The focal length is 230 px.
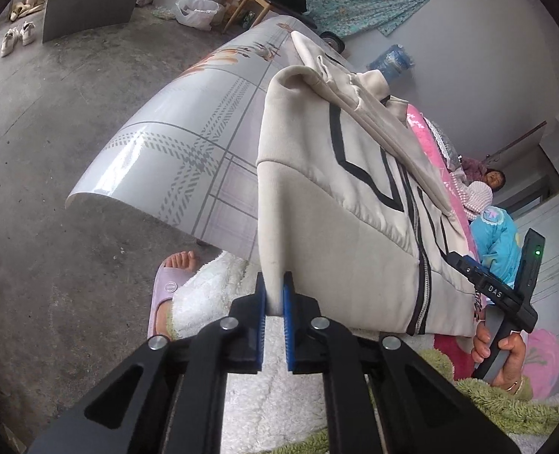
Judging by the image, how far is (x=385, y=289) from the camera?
7.41 inches

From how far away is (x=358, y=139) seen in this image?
0.264 meters

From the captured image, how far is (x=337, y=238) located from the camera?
0.161m

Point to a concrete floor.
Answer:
(48,228)

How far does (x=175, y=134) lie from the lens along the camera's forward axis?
0.122 metres

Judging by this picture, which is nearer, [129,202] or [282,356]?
[129,202]

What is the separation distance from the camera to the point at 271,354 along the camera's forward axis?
0.172 m

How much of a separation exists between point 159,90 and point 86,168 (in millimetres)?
451

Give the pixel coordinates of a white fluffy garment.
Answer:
[213, 284]

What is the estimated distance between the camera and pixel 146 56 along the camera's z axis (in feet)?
2.331

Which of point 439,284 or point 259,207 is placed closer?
point 259,207

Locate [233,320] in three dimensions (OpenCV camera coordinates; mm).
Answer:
(-17, 35, 80)

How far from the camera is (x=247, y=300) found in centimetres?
9.6

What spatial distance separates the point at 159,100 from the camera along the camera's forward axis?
13.7cm

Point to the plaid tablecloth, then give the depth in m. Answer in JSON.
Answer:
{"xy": [168, 160], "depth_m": 0.113}

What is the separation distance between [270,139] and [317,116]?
108mm

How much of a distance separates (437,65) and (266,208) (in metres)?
2.486

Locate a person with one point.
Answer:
(493,181)

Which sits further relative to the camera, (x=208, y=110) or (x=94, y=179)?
(x=208, y=110)

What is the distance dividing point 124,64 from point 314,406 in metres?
1.187

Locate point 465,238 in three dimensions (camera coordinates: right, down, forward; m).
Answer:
(0.412, 0.028, 0.390)

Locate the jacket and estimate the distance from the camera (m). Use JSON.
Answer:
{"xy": [330, 228], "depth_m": 0.158}
